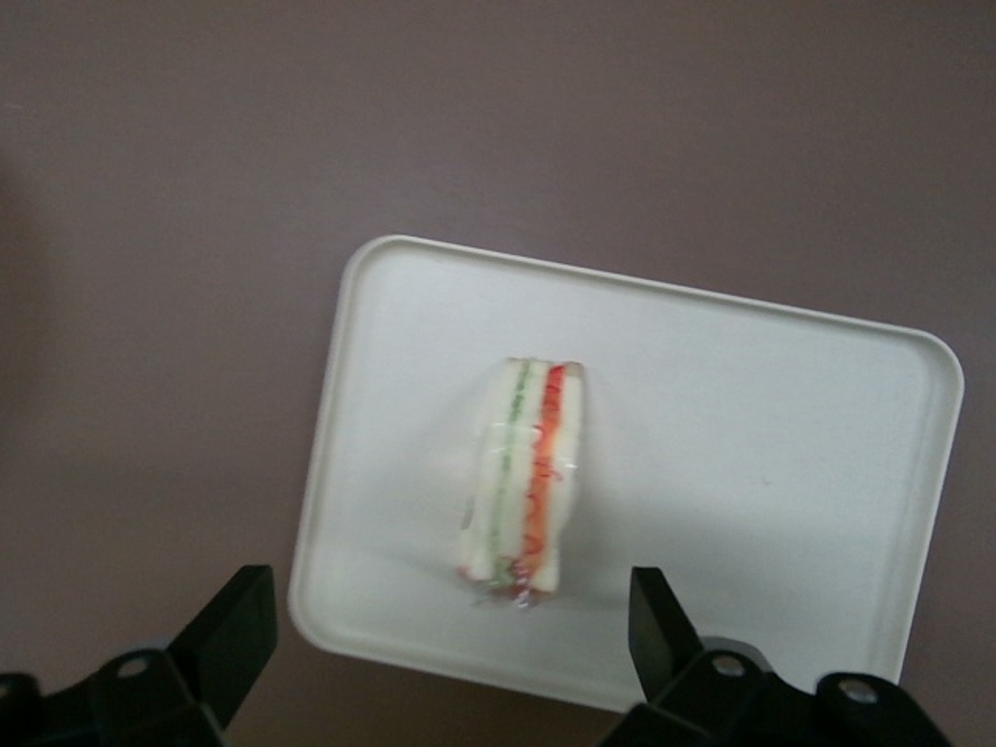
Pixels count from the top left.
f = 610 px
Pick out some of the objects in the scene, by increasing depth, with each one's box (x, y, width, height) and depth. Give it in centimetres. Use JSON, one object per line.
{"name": "wrapped sandwich", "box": [459, 358, 125, 247], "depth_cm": 29.8}
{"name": "white plastic tray", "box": [289, 237, 674, 473], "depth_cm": 37.1}

